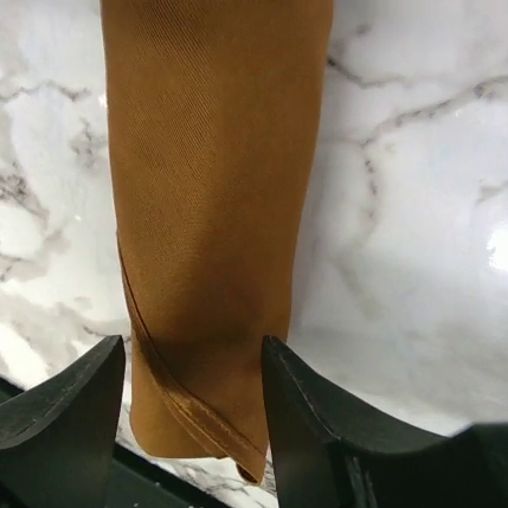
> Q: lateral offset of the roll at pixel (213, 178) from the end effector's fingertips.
0.7 cm right.
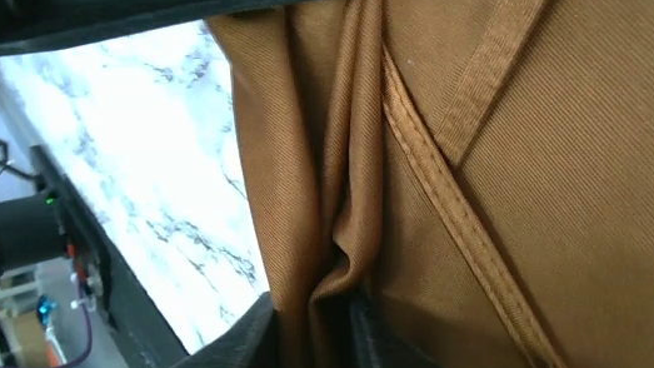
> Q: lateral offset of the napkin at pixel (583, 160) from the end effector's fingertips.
5.3 cm right.
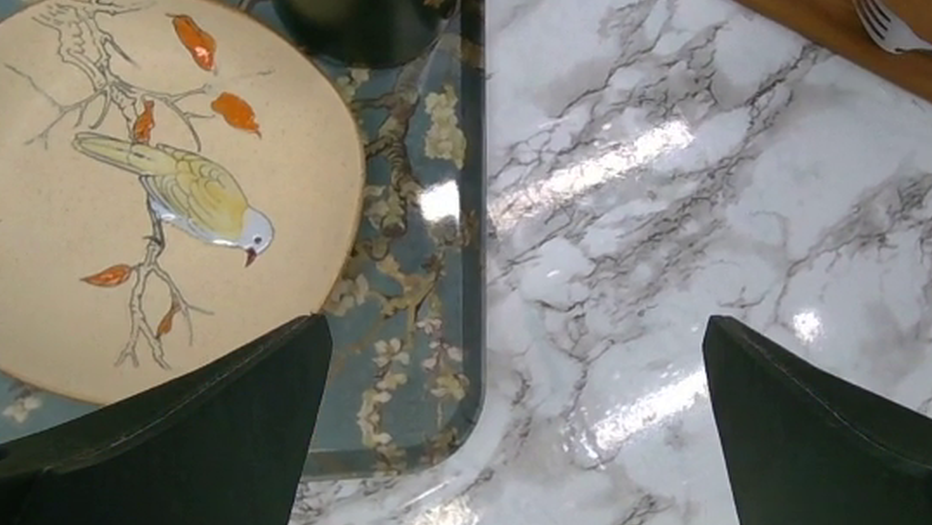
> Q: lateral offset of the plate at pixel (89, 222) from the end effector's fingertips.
21.5 cm left.
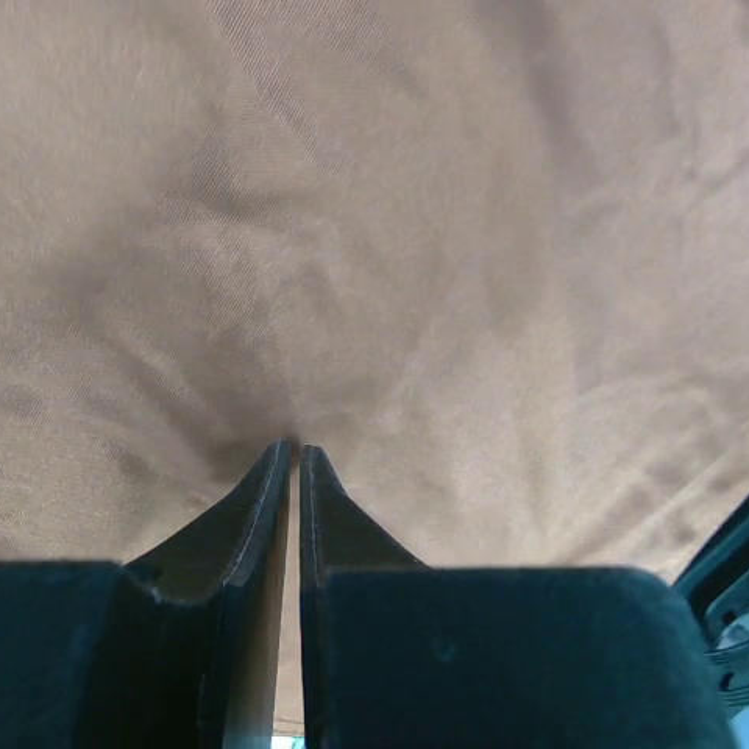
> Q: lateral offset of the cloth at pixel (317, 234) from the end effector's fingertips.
0.6 cm right.
